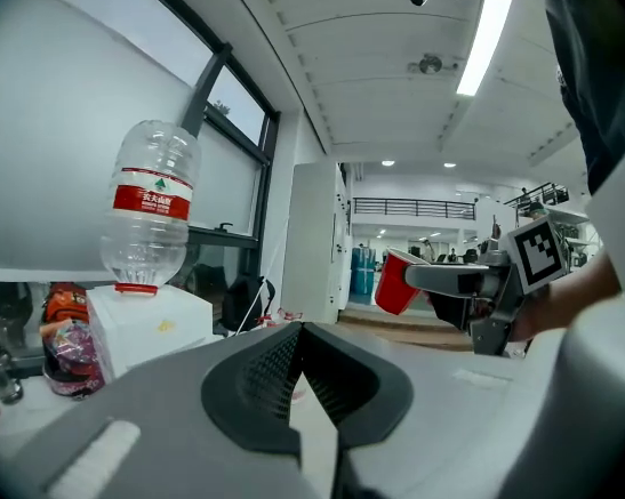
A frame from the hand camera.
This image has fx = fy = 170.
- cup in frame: Yep.
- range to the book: Not visible.
